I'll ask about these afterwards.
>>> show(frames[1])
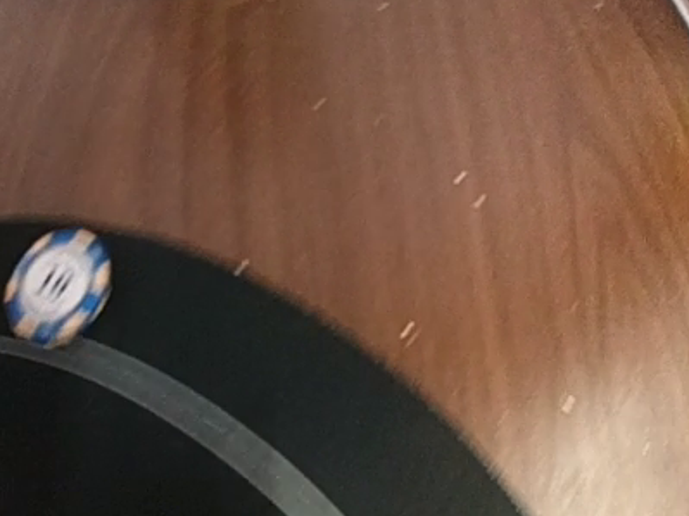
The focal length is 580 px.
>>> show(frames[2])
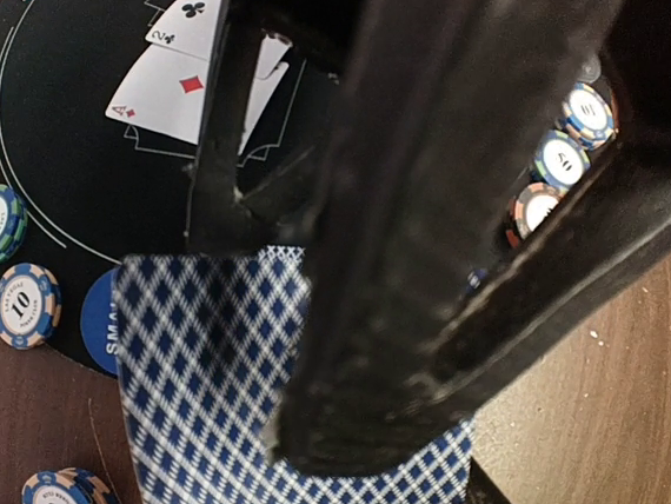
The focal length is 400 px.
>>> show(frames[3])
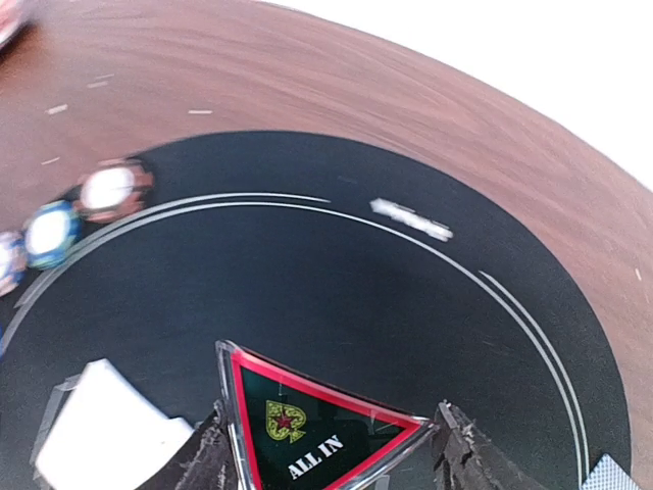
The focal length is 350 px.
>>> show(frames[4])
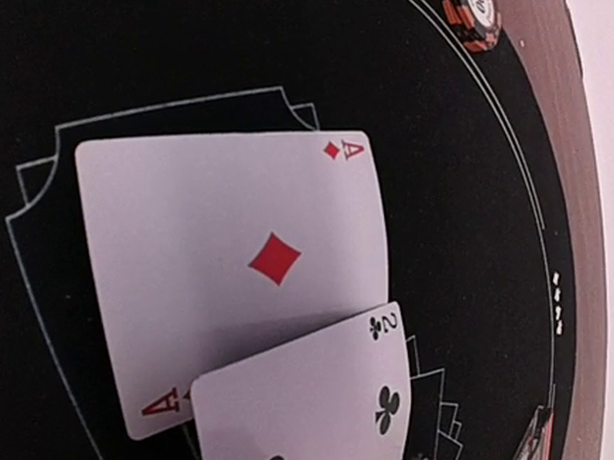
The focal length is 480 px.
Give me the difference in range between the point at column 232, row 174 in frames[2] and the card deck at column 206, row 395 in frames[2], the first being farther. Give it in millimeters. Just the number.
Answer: 41
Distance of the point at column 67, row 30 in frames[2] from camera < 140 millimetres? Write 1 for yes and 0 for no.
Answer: 0
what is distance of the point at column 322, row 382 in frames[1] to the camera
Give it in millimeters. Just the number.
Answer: 178
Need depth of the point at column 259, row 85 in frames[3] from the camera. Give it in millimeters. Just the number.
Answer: 219
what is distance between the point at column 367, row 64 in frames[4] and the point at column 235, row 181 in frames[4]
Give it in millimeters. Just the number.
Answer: 63
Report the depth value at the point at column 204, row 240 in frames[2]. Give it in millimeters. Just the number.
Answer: 91
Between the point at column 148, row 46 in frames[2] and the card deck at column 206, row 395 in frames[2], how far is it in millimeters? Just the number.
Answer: 221
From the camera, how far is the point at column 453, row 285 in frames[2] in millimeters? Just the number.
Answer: 27
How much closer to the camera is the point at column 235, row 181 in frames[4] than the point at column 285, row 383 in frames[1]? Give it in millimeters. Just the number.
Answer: 69
